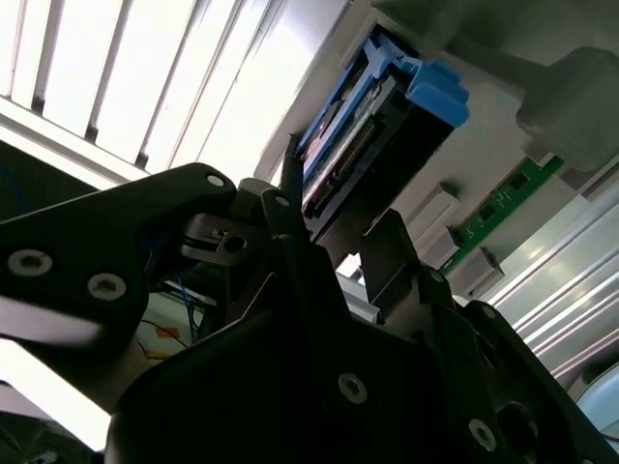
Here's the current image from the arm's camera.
* **the surface at (478, 281) z distance from camera:** 11.4 inches
* **range to the surface at (554, 26):** 8.6 inches
* **direct distance the surface at (554, 26)–the surface at (478, 281):** 6.8 inches
* **straight-line distance the surface at (151, 196) to the surface at (573, 419):** 4.5 inches
* **the surface at (517, 393) → the surface at (470, 333) length:** 0.9 inches
* **camera range to the surface at (573, 419):** 3.5 inches
